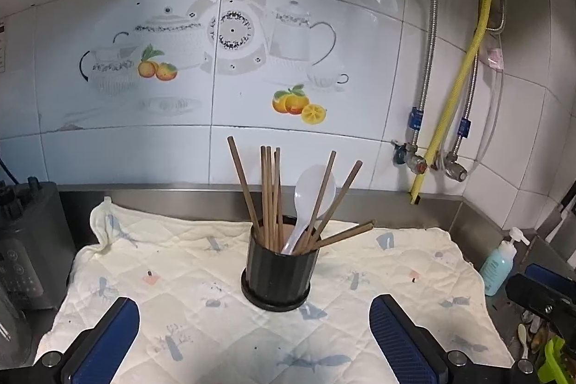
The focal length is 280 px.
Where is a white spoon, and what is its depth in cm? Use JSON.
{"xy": [310, 181], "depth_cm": 44.5}
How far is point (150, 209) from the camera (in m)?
0.50
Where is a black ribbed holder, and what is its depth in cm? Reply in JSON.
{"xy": [276, 281], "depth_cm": 39.0}
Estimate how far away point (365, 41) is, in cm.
40.7
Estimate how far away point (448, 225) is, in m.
0.63
